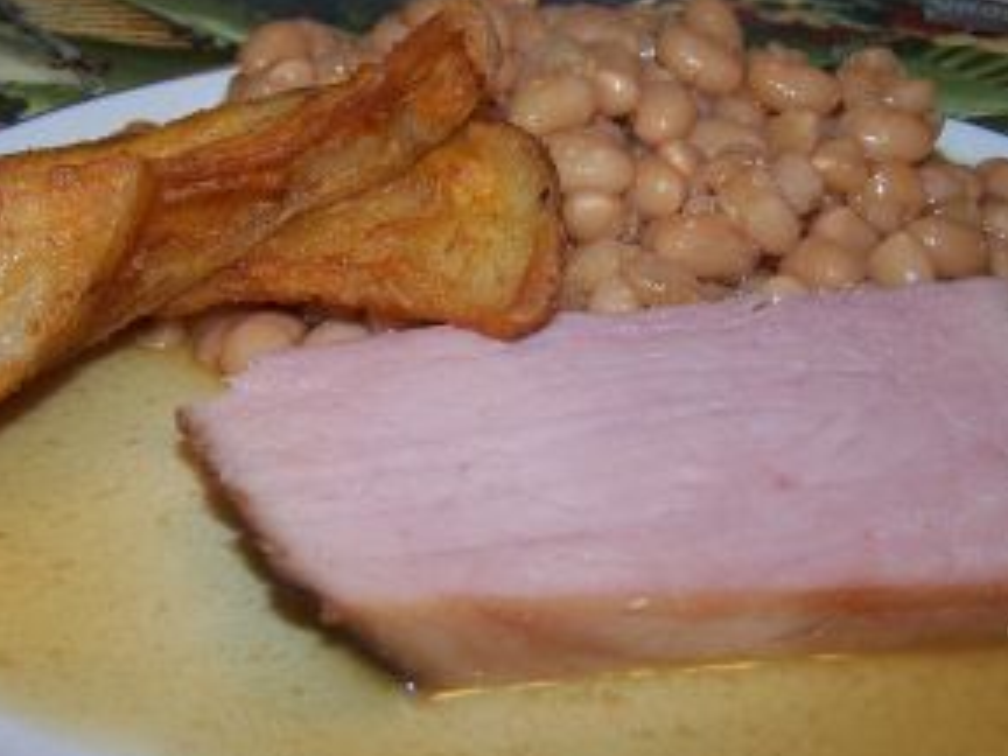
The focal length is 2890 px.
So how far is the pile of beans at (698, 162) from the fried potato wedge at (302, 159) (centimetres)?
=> Approx. 6.3 cm
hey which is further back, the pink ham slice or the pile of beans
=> The pile of beans
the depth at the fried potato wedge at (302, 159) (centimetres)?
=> Approx. 36.2 cm
